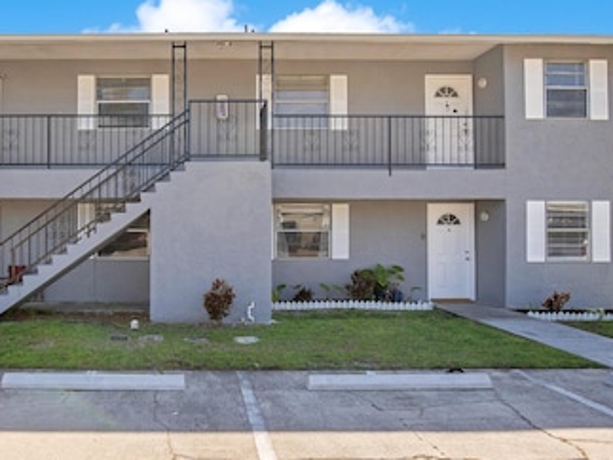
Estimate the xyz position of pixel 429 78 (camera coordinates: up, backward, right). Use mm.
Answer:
(3537, -13861, 2753)

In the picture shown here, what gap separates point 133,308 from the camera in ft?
38.3

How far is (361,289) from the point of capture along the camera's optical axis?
42.9ft

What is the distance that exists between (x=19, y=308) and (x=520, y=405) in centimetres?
908

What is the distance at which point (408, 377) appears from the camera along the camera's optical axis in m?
6.95

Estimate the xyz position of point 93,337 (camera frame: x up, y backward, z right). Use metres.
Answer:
(-1.70, -8.48, -3.36)

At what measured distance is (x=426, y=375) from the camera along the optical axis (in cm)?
707

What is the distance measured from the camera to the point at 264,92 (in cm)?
1288

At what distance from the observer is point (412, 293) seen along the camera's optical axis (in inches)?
541

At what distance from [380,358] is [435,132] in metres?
7.44

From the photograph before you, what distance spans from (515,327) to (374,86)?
6132 mm

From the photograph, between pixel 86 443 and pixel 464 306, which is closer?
pixel 86 443

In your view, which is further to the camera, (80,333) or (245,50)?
(245,50)

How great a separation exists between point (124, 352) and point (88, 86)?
23.5 ft

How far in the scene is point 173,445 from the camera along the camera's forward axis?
4656 millimetres

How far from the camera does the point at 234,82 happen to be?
12.7 metres

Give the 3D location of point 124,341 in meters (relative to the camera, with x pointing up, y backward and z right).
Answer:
(-1.71, -8.33, -2.80)

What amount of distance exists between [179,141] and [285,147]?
246 cm

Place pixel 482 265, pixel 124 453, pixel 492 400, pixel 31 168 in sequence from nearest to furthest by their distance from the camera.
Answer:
pixel 124 453 < pixel 492 400 < pixel 31 168 < pixel 482 265

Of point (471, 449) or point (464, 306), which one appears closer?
point (471, 449)

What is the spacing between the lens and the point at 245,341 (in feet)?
28.8

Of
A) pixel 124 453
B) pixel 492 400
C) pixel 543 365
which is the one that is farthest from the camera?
pixel 543 365

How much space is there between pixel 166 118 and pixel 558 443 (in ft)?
31.9
